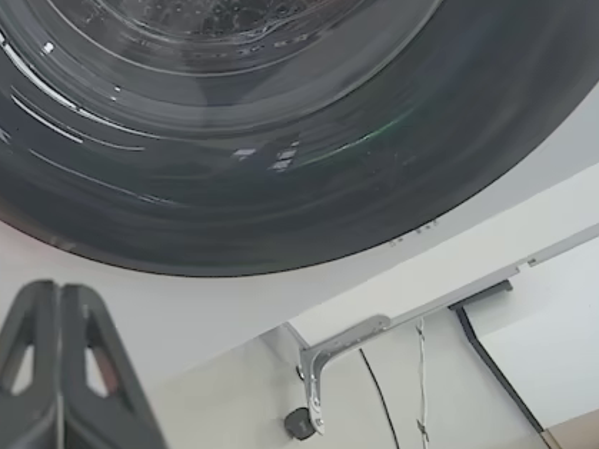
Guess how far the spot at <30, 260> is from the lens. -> about 49.5 centimeters
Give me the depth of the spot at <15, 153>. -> about 40.8 centimeters
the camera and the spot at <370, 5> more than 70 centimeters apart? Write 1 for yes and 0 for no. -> 0
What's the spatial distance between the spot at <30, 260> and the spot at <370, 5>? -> about 29.0 centimeters
